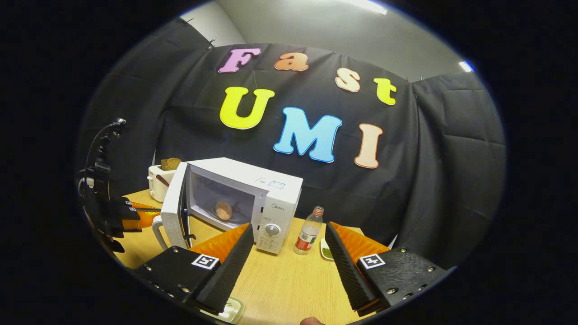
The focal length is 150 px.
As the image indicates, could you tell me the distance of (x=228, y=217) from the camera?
48.1 centimetres

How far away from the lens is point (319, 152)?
804 millimetres

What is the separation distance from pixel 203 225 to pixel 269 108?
2.548 feet

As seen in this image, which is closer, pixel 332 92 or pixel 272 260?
pixel 272 260

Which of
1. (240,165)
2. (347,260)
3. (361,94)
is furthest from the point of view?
(361,94)

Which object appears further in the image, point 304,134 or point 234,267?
point 304,134

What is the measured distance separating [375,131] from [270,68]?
84.0 cm

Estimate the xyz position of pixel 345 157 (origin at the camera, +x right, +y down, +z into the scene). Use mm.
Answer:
(325, -57, 793)

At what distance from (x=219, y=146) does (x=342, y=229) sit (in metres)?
0.887

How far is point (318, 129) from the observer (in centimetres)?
79.5

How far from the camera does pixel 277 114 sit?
2.640 feet

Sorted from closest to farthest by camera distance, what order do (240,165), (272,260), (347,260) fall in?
(347,260)
(272,260)
(240,165)

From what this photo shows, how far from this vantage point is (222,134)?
0.820m

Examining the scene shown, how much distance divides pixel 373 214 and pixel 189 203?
1.002 meters

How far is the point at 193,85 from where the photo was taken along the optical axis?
29.69 inches

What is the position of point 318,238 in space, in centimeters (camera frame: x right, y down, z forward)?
(13.1, 37.2, 57.3)

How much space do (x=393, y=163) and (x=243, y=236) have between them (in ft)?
3.108

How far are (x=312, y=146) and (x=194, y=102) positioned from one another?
892mm

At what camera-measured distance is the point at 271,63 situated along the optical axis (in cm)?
76.7

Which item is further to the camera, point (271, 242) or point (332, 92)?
point (332, 92)

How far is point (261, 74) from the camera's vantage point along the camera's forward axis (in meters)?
0.778

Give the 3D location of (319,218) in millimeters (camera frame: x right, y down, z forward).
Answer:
(96, 191, 426)

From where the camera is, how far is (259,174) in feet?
1.812
